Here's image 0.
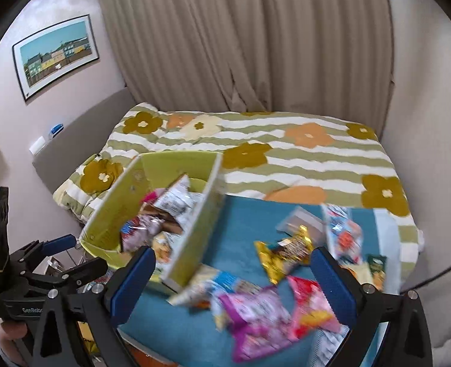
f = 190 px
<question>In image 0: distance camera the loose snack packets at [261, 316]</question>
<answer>19.9 centimeters</answer>
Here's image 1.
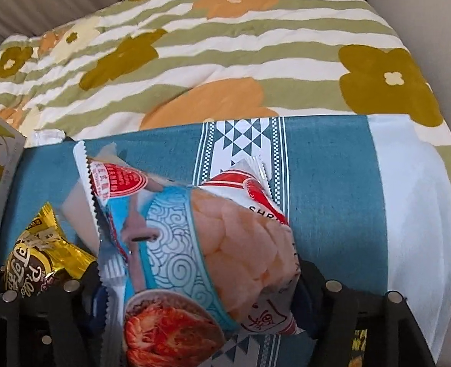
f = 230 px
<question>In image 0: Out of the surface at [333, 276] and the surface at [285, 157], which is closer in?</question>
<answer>the surface at [333, 276]</answer>
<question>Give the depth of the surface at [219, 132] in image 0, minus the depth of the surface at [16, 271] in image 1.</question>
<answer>103.8 centimeters</answer>
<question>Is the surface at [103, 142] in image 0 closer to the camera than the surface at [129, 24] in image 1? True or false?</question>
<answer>false</answer>
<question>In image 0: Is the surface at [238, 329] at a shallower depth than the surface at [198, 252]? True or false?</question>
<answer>true</answer>
